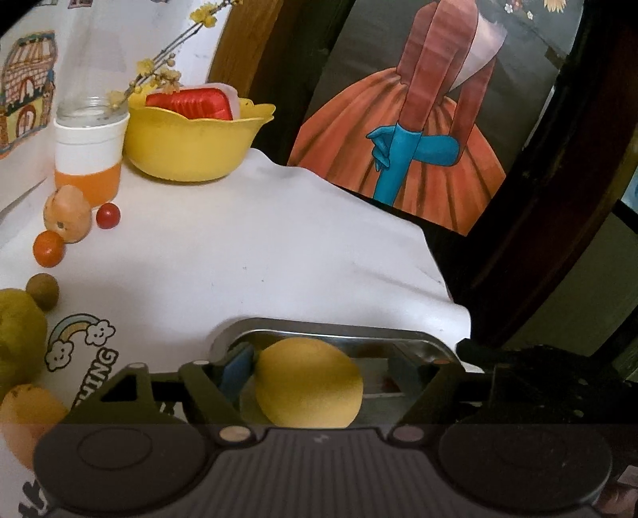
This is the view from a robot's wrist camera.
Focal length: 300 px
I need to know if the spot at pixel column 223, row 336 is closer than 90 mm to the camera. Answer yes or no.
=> no
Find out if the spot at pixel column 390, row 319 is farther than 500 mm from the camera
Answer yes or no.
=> no
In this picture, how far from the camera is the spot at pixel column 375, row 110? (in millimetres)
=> Approximately 623 mm.
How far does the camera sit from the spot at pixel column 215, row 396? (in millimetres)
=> About 79 mm.
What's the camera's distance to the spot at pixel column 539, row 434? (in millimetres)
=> I'd estimate 47 mm.
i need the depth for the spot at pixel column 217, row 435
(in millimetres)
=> Around 58 mm.
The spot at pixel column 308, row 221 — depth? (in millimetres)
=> 367 mm from the camera.
